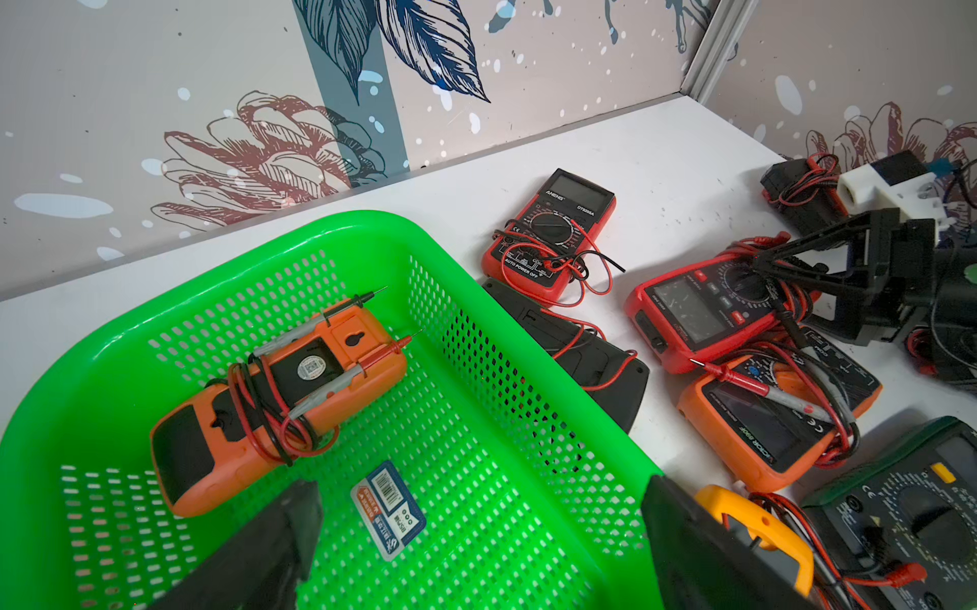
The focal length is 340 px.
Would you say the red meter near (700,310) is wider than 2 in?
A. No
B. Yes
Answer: B.
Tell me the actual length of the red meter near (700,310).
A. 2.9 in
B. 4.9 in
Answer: B.
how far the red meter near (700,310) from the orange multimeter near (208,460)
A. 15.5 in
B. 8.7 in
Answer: A.
